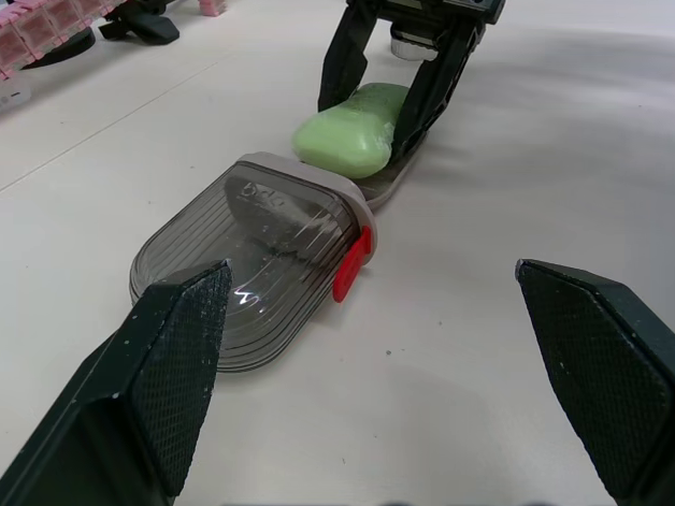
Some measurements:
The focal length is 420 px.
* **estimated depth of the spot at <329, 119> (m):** 0.20
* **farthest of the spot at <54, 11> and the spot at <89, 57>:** spot at <89, 57>
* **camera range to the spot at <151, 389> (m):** 0.06
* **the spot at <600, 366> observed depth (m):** 0.07
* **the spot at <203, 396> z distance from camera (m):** 0.08
